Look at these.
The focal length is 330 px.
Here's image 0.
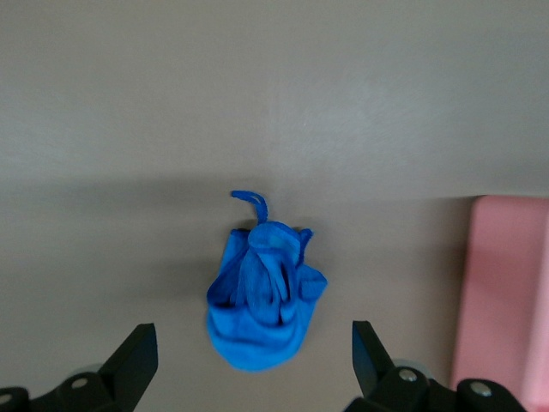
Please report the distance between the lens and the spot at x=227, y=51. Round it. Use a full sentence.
The distance between the camera and the spot at x=227, y=51 comes out to 0.28 m.
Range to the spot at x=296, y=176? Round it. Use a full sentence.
The estimated depth of the spot at x=296, y=176 from the camera is 0.30 m.
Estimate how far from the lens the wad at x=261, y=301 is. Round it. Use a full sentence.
The scene depth at the wad at x=261, y=301 is 0.26 m.
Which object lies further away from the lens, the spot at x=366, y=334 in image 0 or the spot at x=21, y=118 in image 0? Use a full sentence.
Comparing the spot at x=366, y=334 in image 0 with the spot at x=21, y=118 in image 0, the object at greater depth is the spot at x=21, y=118 in image 0.
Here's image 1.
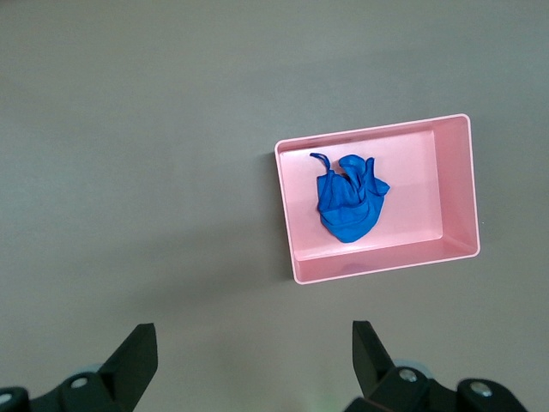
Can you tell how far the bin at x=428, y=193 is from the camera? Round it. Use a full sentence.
The estimated depth of the bin at x=428, y=193 from the camera is 0.65 m.
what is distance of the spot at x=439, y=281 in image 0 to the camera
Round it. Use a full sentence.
The camera is separated from the spot at x=439, y=281 in image 0 by 0.32 m.
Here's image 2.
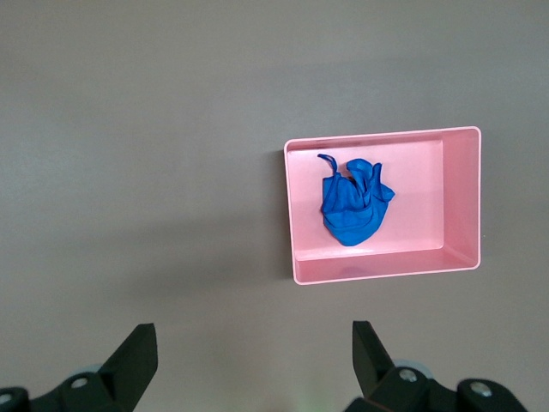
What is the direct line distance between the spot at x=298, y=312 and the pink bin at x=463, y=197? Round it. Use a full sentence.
The estimated distance from the pink bin at x=463, y=197 to the spot at x=298, y=312 is 0.38 m.
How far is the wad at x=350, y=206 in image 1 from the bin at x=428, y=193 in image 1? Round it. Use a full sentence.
The estimated distance from the bin at x=428, y=193 in image 1 to the wad at x=350, y=206 in image 1 is 0.16 m.
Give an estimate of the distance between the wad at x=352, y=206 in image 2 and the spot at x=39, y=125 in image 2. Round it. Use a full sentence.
The straight-line distance between the wad at x=352, y=206 in image 2 and the spot at x=39, y=125 in image 2 is 0.60 m.
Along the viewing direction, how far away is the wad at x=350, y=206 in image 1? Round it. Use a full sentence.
The estimated depth of the wad at x=350, y=206 in image 1 from the camera is 0.62 m.
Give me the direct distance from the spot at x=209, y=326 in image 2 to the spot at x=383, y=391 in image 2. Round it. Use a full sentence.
The vector from the spot at x=209, y=326 in image 2 to the spot at x=383, y=391 in image 2 has a length of 0.63 m.
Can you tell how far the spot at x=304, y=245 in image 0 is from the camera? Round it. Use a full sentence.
The range from the camera to the spot at x=304, y=245 in image 0 is 0.28 m.
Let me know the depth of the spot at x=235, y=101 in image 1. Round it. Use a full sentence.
The z-distance from the camera to the spot at x=235, y=101 in image 1 is 0.61 m.
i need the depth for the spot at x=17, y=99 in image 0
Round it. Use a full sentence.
The scene depth at the spot at x=17, y=99 in image 0 is 0.28 m.
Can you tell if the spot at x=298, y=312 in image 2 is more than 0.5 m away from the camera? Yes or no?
yes
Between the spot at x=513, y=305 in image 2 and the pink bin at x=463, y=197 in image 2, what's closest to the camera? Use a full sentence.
Looking at the spot at x=513, y=305 in image 2 and the pink bin at x=463, y=197 in image 2, what sits nearer the lens is the pink bin at x=463, y=197 in image 2.
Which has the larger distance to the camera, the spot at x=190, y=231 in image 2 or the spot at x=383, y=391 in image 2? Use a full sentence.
Seen from the camera, of the spot at x=190, y=231 in image 2 and the spot at x=383, y=391 in image 2 the further one is the spot at x=190, y=231 in image 2.
